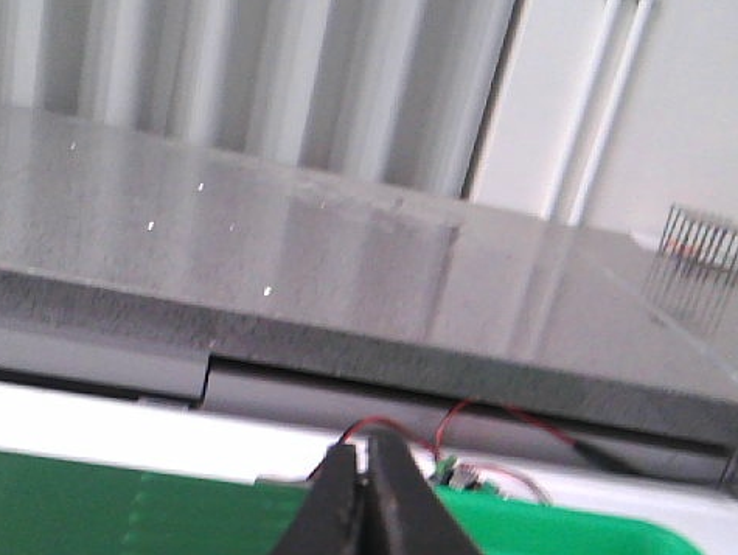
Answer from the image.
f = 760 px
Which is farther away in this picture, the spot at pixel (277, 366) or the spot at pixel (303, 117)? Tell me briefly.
That would be the spot at pixel (303, 117).
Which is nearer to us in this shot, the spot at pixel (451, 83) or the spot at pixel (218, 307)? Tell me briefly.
Looks like the spot at pixel (218, 307).
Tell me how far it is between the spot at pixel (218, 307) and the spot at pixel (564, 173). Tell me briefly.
They're about 30.0 inches apart.
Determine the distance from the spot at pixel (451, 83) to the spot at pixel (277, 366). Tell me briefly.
I get 26.9 inches.
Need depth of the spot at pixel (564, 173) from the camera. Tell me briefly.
Roughly 46.3 inches.
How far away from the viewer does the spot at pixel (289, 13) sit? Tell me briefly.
That's 42.6 inches.
